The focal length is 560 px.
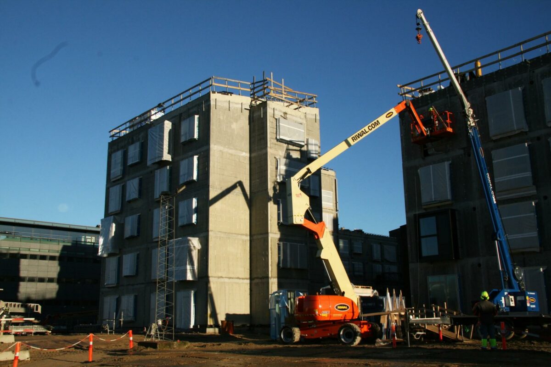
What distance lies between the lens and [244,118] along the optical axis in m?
45.0

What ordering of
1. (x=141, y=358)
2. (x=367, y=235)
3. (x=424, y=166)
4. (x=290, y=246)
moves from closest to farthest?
(x=141, y=358) < (x=424, y=166) < (x=290, y=246) < (x=367, y=235)

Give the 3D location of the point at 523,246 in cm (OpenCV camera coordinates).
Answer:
(1316, 333, 2977)

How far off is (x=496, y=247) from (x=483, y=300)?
412 inches

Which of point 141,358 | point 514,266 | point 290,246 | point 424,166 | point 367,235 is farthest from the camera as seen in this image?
point 367,235

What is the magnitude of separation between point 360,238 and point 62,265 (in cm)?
3628

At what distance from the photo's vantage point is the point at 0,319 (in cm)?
4409

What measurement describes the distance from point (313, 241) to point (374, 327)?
18701mm

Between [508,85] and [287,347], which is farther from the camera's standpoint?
[508,85]

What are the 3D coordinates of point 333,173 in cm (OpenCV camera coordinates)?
(505, -91, 4912)

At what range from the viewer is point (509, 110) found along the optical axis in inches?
1240

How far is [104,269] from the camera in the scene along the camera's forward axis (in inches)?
2074

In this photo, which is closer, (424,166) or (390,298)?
(390,298)

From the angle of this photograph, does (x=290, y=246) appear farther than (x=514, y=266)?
Yes

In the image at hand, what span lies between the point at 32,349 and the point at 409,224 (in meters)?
23.0

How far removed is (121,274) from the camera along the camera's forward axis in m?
49.7

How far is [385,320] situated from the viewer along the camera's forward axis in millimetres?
26422

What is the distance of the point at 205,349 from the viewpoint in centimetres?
2606

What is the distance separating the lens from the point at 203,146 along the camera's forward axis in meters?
42.9

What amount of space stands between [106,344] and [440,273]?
19.8 m

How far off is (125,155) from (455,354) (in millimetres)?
39565

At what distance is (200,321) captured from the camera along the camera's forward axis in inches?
1561

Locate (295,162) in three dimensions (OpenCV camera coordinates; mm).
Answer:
(1629, -1665, 44656)
